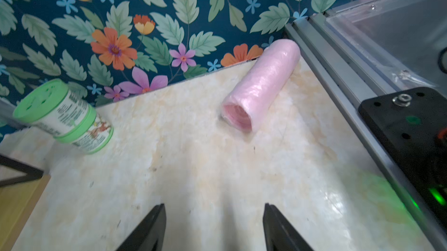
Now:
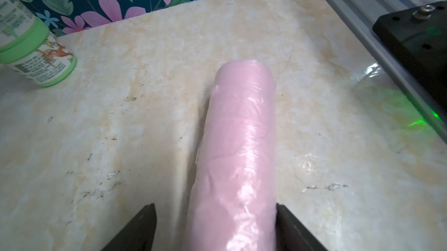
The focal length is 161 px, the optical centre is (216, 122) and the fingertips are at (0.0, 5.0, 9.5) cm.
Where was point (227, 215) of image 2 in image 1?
out of view
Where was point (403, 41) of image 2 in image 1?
[384, 128]
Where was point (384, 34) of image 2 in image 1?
[368, 119]
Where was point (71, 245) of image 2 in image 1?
out of view
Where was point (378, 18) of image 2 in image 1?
[362, 103]
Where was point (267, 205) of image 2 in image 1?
out of view
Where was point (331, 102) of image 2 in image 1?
[318, 185]
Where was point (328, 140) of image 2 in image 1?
[315, 227]
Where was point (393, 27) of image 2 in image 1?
[375, 112]
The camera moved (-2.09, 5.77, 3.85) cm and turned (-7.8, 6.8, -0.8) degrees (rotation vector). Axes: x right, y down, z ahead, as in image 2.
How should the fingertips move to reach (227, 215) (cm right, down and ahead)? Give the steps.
Match in image 1: out of view, so can't triangulate
Depth by eye ~ 7.3 cm
Right of the camera ~ 0.5 cm
Down from the camera ~ 4.0 cm
From the fingertips = (right, down, depth) - fingertips = (0.5, 4.0, 7.3) - (0.0, 5.0, 9.5) = (0.5, -1.0, -2.2) cm
If I closed now, would that point be between the fingertips? no
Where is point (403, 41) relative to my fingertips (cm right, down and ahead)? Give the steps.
Match in image 1: (384, 128)
Lens distortion: small
Corrected for the turn = (384, 128) rotated by (7.8, -6.8, 0.8) degrees = (349, 109)
Disparity in y = 109 - 41 = 68 px
Pixels from centre = 109 - 122 = -13 px
Depth = (focal length * move down - pixels from centre * move ahead) / disparity = (161 * 5.77 - (-13) * 3.85) / 68 = (928.97 - (-50.05)) / 68 = 979.02 / 68 = 14.4 cm
Right of the camera ~ 16.7 cm
Down from the camera ~ -6.8 cm
From the fingertips = (right, down, depth) - fingertips = (16.7, -6.8, 14.4) - (0.0, 5.0, 9.5) = (16.7, -11.8, 4.9) cm
If I closed now, would that point be between the fingertips? no
